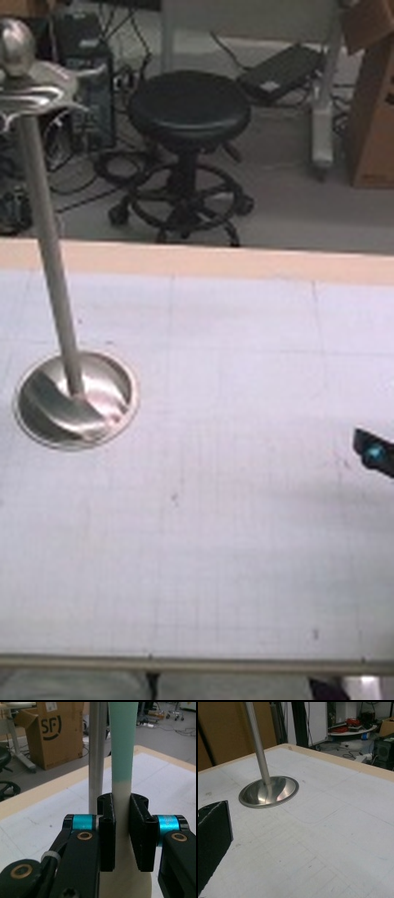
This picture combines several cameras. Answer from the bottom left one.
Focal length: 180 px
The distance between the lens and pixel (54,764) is 189 cm.
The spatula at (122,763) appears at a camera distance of 9 cm.
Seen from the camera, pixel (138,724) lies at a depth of 327 cm.
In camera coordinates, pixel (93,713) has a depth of 19 cm.
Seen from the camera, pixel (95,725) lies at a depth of 19 cm.
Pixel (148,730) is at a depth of 304 cm.
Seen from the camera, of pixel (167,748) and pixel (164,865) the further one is pixel (167,748).
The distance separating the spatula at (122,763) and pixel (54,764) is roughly 190 cm.
